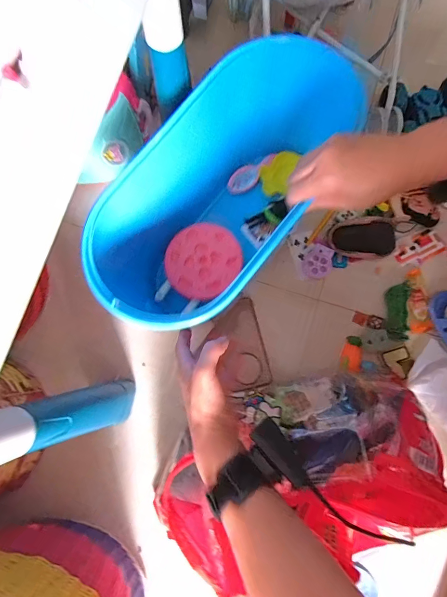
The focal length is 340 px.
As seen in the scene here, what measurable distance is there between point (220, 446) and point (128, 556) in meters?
0.380

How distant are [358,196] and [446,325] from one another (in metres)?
0.409

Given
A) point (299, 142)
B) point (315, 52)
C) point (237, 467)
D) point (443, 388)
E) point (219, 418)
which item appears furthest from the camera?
point (443, 388)

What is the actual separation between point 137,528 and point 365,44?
1.042 m

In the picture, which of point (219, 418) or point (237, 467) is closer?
point (237, 467)

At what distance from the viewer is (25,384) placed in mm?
578

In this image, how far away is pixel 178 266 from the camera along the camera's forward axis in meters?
0.528

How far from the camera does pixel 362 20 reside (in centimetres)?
65.8

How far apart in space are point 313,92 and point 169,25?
0.214 metres

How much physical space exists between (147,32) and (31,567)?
2.018ft

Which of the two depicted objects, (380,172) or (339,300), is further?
(339,300)

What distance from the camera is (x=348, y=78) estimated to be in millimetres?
445

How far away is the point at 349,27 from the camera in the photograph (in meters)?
0.683

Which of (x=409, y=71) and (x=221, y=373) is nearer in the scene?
(x=221, y=373)

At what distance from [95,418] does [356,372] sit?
417 millimetres

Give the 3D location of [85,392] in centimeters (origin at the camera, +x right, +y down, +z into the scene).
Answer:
(-18.3, 12.5, 45.0)

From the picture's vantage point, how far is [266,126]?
1.731 ft

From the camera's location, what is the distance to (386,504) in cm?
39.7

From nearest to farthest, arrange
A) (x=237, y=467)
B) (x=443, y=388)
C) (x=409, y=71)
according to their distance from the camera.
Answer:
(x=237, y=467), (x=443, y=388), (x=409, y=71)

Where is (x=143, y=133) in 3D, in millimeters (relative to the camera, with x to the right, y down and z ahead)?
(-150, -310, 638)

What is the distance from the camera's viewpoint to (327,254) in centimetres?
64.7

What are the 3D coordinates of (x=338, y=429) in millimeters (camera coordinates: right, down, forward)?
(163, 185, 479)

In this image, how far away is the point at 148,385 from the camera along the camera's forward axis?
2.037ft
